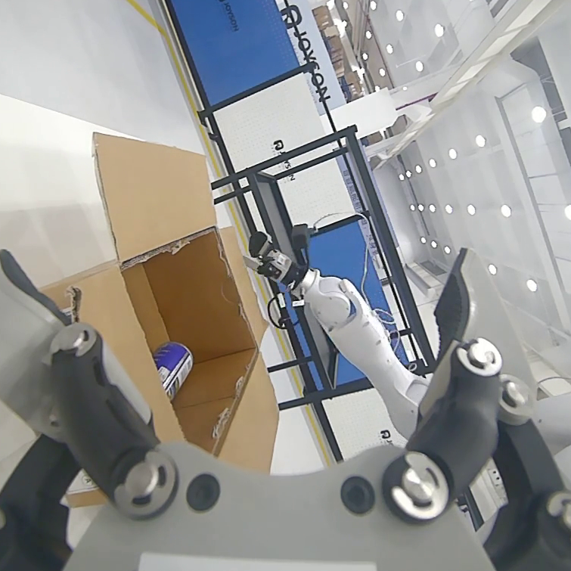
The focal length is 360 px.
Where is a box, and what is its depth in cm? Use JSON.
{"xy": [175, 286], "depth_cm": 64.5}
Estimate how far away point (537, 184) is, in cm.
489.0
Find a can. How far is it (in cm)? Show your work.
Location: (172, 364)
Edge pixels: (168, 342), (182, 385)
Span in the image = √((182 − 168)² + (385 − 342)²) = 45 px
Physical span ≈ 7.0 cm
Distance from the camera = focal length × physical span ÷ span in the image = 360 × 7.0 ÷ 45 = 56.0 cm
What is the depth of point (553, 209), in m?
4.816
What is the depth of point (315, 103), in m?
3.186
